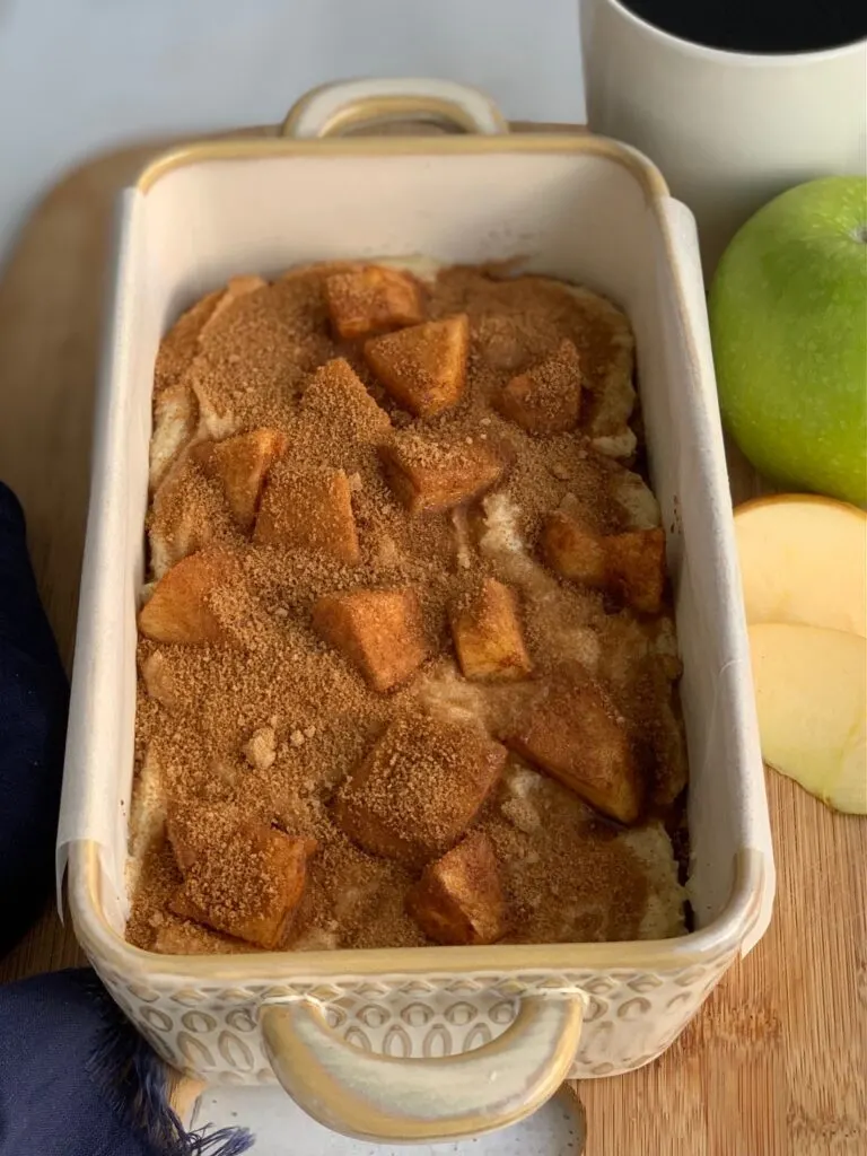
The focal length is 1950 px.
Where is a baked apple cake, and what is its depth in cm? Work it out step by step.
Pixel: (404, 624)
Edge pixels: (393, 266), (411, 943)
Apparent size = √((411 − 393)² + (943 − 266)²) = 677 px
Real size ≈ 15.7 cm
Depth = focal length × real size ÷ apparent size = 1950 × 15.7 ÷ 677 = 45.2 cm
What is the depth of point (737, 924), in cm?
38.3
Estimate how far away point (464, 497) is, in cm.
47.6
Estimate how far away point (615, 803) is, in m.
0.432
